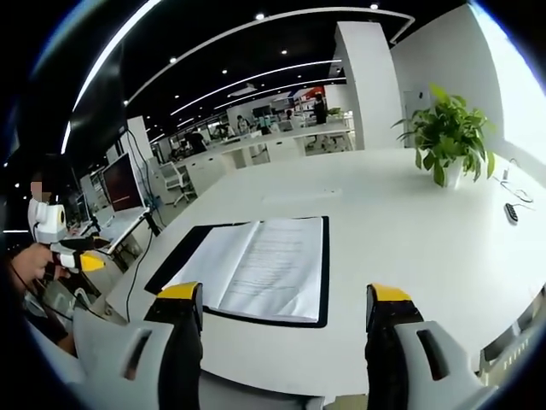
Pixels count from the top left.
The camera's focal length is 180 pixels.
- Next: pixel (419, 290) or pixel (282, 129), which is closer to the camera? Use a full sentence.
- Of pixel (419, 290) and pixel (282, 129), the shallower in depth is pixel (419, 290).
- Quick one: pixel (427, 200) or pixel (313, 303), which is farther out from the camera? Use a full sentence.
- Of pixel (313, 303) and pixel (427, 200), the one sitting further away is pixel (427, 200).
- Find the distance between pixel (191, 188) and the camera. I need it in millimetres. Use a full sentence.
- Judging by eye, pixel (191, 188) is 3217 millimeters from the camera.
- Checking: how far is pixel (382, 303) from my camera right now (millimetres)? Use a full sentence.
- Relative to the camera, pixel (382, 303) sits at a depth of 98 millimeters.
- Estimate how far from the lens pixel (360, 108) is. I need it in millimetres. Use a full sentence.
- The estimated depth of pixel (360, 108) from the camera is 2184 millimeters.
